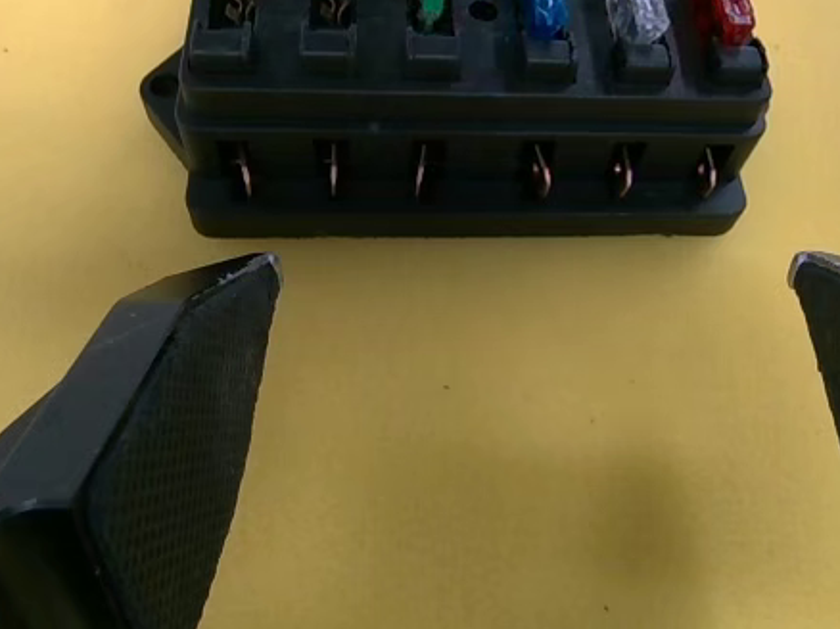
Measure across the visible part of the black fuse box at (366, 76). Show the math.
Actual span ≈ 10.2 cm
Opposite edges: (148, 76), (766, 76)
Apparent span = 766 − 148 = 618 px
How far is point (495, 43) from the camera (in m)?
0.116
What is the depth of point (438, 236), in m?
0.127
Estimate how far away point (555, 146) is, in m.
0.118
